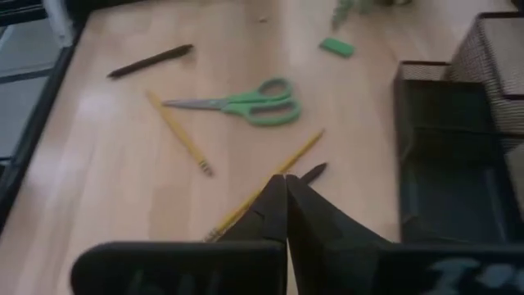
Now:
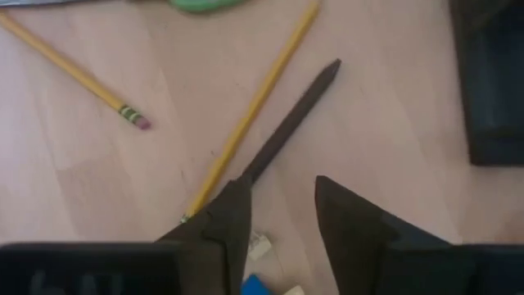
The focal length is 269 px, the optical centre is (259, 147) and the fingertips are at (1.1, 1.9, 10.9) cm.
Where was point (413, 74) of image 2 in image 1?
[370, 180]
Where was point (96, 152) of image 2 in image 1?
[178, 182]
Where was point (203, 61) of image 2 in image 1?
[252, 148]
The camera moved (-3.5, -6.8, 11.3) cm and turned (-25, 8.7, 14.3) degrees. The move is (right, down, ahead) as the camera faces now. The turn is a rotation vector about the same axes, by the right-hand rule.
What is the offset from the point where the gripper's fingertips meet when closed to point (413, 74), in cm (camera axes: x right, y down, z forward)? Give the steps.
Match in image 1: (370, 180)
Lens distortion: small
With the camera's turn undone = (370, 180) rotated by (25, -8.7, -14.3) degrees = (320, 37)
Shift in x = 320 - 413 = -93 px
Pixels from centre = 320 - 259 = 61 px
Depth = (focal length · move right - pixels from centre · move ahead) / shift = (269 · (-3.5) - 61 · 11.3) / (-93) = (-941.5 - 689.3) / (-93) = -1630.8 / (-93) = 17.5 cm
Right of the camera = (x - centre x) · depth / focal length = (413 - 259) · 17.5 / 269 = 10.0 cm
Down from the camera = (y - centre y) · depth / focal length = (74 - 147) · 17.5 / 269 = -4.7 cm
Offset = (right, down, depth) - fingertips = (10.0, -4.7, 17.5) - (1.1, 1.9, 10.9) = (8.9, -6.6, 6.6) cm
Between the fingers? no
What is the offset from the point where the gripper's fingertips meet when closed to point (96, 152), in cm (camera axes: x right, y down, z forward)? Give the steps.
Match in image 1: (178, 182)
Lens distortion: small
With the camera's turn undone = (178, 182) rotated by (25, -8.7, -14.3) degrees = (125, 88)
Shift in y = 88 - 152 = -64 px
Pixels from centre = 88 - 147 = -59 px
Depth = (focal length · move down - pixels from centre · move ahead) / shift = (269 · (-6.8) - (-59) · 11.3) / (-64) = (-1829.2 - (-666.7)) / (-64) = -1162.5 / (-64) = 18.2 cm
Right of the camera = (x - centre x) · depth / focal length = (96 - 259) · 18.2 / 269 = -11.0 cm
Down from the camera = (y - centre y) · depth / focal length = (152 - 147) · 18.2 / 269 = 0.3 cm
Offset = (right, down, depth) - fingertips = (-11.0, 0.3, 18.2) - (1.1, 1.9, 10.9) = (-12.1, -1.6, 7.3) cm
Between the fingers? no
